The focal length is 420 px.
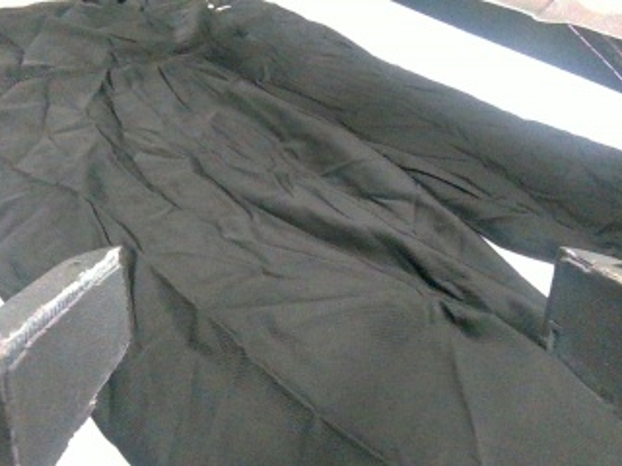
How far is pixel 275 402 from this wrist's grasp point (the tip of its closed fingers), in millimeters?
63

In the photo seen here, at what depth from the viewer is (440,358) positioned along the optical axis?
174 mm

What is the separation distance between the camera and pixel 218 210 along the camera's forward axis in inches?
8.20

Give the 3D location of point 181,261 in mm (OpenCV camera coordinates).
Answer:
(-56, 12, 180)

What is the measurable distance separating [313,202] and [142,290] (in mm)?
100

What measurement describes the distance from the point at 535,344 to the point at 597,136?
0.940 ft

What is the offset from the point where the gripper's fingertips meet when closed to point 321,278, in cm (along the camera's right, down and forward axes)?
(-0.2, 1.3, 7.7)

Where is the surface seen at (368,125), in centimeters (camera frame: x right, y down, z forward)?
(4.1, -7.7, 30.2)

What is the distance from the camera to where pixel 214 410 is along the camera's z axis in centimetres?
13.9

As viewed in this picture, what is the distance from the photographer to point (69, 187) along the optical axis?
19.5 cm

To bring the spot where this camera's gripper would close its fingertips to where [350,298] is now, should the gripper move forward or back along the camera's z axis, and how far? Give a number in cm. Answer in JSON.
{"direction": "forward", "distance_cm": 7.2}

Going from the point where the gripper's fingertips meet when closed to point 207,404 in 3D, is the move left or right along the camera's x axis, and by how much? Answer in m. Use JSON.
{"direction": "left", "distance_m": 0.041}

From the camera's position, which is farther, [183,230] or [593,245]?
[593,245]

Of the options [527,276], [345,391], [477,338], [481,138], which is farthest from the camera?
[481,138]

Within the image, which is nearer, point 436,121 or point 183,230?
point 183,230

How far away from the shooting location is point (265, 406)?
14.3 centimetres

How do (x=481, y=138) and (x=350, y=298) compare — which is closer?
(x=350, y=298)

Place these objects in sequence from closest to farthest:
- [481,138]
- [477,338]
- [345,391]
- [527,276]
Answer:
[345,391] → [477,338] → [527,276] → [481,138]

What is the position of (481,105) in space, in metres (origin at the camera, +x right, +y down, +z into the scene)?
(0.148, -0.111, 0.371)

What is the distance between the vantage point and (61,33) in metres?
0.30

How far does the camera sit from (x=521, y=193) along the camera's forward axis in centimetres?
28.5

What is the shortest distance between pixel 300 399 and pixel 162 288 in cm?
6.9

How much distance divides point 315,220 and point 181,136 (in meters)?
0.10

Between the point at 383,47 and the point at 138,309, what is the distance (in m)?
0.38

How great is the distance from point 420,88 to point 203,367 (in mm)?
311

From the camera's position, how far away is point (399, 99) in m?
0.34

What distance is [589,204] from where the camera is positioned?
29.5cm
